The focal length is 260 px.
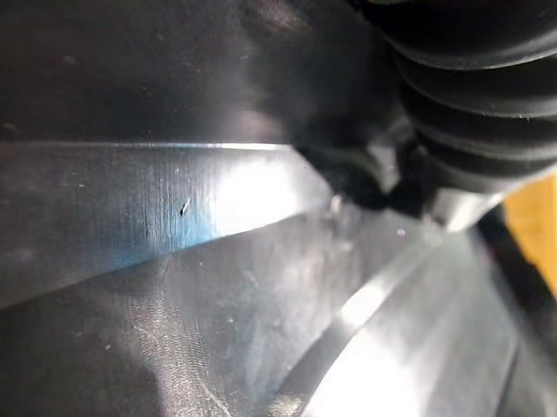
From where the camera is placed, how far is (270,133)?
91 mm

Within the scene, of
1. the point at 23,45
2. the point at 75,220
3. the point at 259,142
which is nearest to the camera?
the point at 23,45

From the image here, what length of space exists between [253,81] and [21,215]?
0.063m

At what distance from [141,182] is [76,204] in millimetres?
16

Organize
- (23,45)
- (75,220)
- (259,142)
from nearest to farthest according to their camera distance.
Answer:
(23,45)
(75,220)
(259,142)

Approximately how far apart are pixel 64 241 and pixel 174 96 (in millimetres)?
45

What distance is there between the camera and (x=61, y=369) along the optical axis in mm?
61

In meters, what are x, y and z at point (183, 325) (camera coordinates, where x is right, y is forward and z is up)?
(-0.030, 0.077, -0.032)

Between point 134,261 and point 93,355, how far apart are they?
24mm

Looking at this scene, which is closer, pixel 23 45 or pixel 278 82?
pixel 23 45

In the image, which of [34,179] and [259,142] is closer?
[34,179]

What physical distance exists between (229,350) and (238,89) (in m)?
0.075

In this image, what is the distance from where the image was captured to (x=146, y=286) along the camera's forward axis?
0.246ft

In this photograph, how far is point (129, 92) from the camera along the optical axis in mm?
61

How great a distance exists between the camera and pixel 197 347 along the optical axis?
0.252 ft

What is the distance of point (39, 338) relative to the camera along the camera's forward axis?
0.195ft

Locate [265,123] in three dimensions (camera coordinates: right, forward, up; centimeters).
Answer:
(-0.7, 8.7, 3.0)

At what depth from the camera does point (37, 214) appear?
2.45 inches

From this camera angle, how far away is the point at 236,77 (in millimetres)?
66

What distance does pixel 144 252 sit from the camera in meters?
0.075

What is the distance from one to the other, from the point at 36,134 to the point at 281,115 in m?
0.063

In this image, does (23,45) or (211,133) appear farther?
(211,133)

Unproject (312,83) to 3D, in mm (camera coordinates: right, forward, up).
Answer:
(8, 77, 39)
